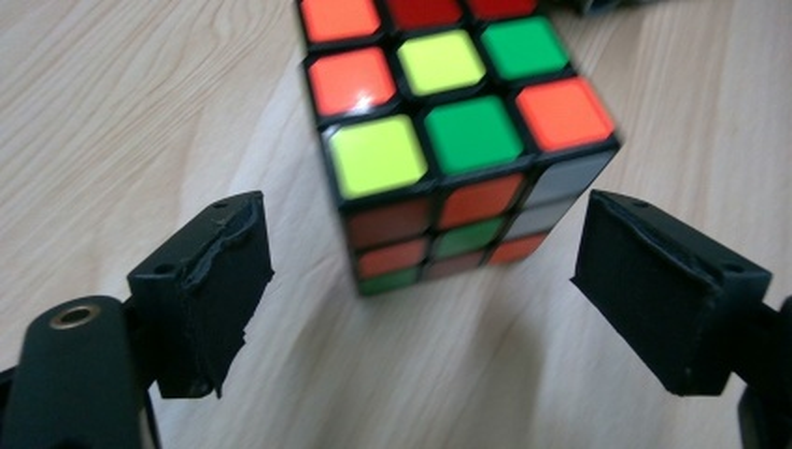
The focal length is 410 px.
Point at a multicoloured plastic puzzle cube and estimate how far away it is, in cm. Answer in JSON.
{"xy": [469, 139], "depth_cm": 7.7}
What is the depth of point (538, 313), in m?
0.119
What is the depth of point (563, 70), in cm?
8.4
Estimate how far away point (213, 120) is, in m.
0.148
